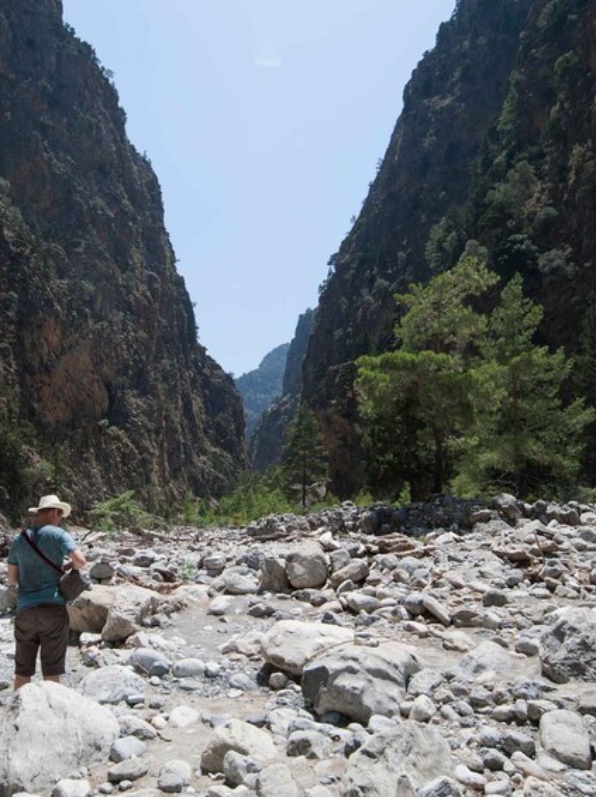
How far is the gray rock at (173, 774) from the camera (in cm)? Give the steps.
Endpoints: (158, 776), (193, 776)
Actual size ≈ 21.2 cm
Size in pixels = 193 - 158 = 35 px
Focal length ≈ 620 px
Distance from the camera = focal length * actual size / size in pixels = 620 * 21.2 / 35 = 375.5 cm
